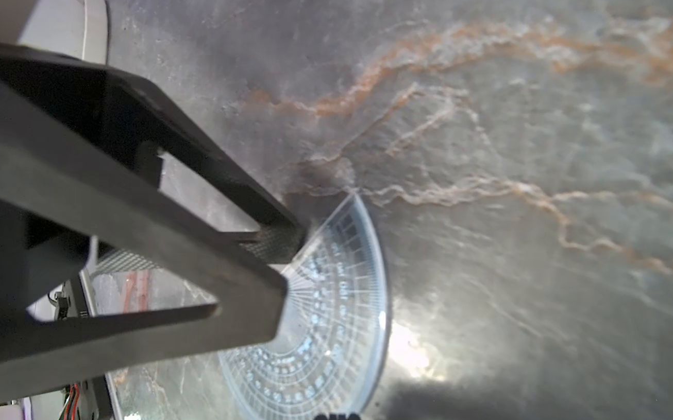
the spot at <504, 266> distance from lens:
8.2 cm
distance from camera to the spot at <393, 22>:
11.3 cm
the spot at <453, 63> / the spot at <423, 363> distance:
7.6 cm
the spot at <401, 318> depth estimate:
9.9 cm
closer: the spot at <350, 141> or the spot at <423, 363>:
the spot at <423, 363>
the spot at <560, 75> distance from viewpoint:
7.9 cm
